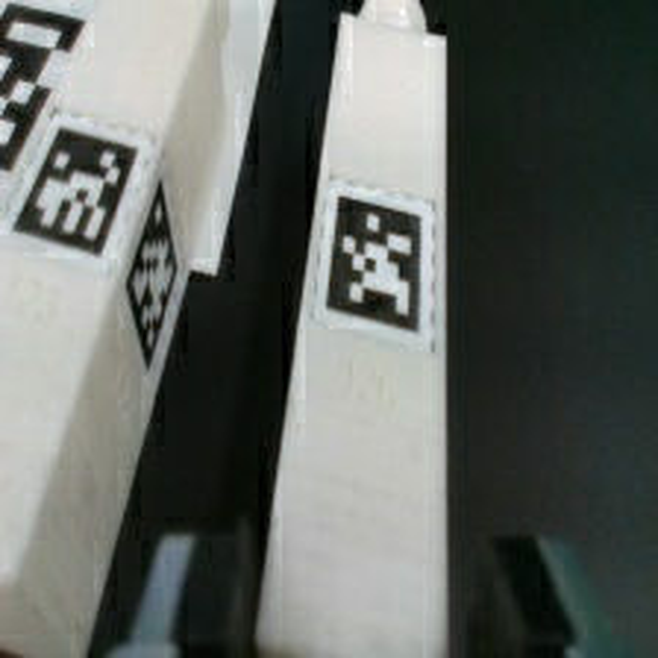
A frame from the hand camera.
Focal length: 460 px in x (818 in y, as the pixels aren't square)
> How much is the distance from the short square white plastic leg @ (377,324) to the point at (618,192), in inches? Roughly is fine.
~4 in
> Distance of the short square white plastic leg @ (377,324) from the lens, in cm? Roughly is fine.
~10 cm
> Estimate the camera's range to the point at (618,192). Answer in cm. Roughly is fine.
~16 cm
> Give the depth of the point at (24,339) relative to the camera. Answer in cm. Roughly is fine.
~9 cm
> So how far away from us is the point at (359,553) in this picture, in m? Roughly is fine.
~0.08 m
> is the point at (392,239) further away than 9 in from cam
no
